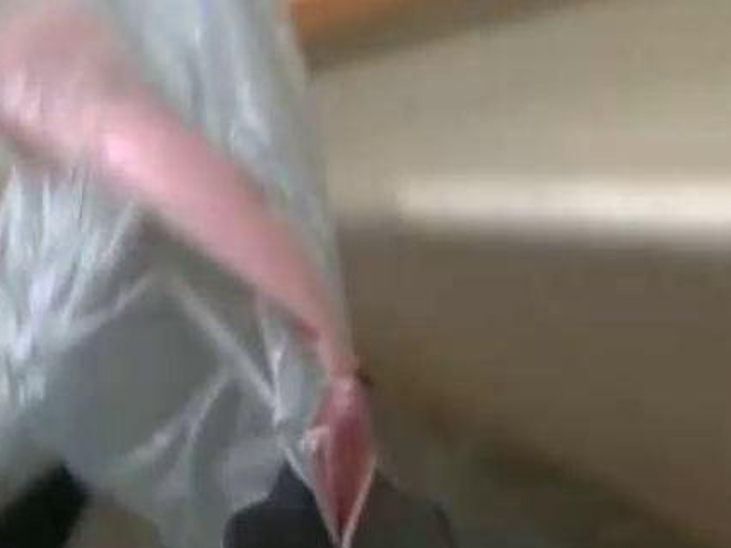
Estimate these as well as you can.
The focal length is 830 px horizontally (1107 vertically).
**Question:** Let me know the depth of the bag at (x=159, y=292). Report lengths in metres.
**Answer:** about 0.140 metres

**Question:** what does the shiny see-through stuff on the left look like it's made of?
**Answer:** it looks like thin, clear plastic.

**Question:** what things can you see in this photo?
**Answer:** clear plastic, a pink strip, dark gripper tips, a beige surface

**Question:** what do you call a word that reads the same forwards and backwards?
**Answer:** a word like that is called a palindrome.

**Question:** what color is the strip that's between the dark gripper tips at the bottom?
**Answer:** pink

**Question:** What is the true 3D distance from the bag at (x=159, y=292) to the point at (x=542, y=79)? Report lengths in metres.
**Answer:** about 0.223 metres

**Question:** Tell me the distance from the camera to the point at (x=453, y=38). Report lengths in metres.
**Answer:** about 0.342 metres

